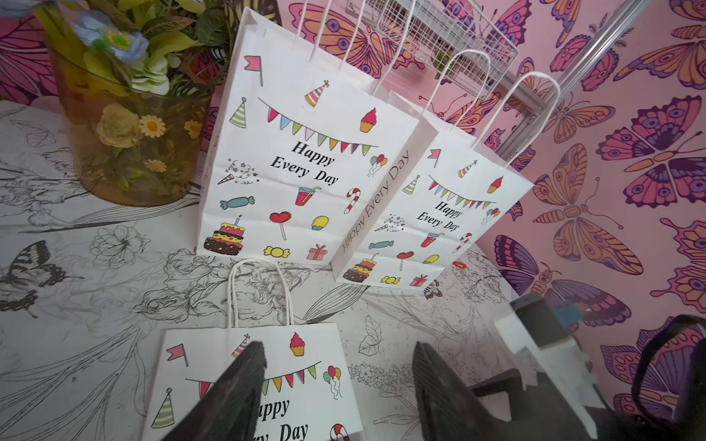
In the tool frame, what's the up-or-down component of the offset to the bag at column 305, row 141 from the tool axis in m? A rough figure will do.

0.03 up

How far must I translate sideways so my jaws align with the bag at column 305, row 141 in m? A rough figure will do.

0.04 to the left

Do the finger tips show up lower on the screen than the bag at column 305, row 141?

yes

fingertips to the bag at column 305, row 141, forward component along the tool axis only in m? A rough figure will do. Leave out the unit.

0.22

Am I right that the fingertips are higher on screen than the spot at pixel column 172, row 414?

yes

